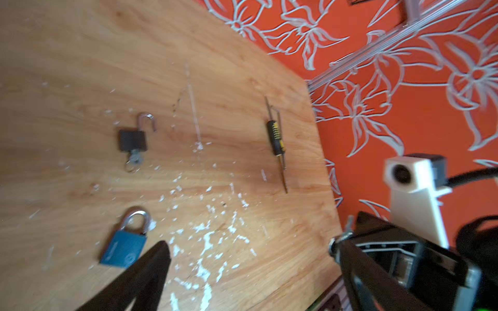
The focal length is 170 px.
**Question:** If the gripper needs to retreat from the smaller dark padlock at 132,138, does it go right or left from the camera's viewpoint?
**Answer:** right

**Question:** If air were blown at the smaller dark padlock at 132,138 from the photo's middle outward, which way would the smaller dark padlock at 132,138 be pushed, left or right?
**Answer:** left

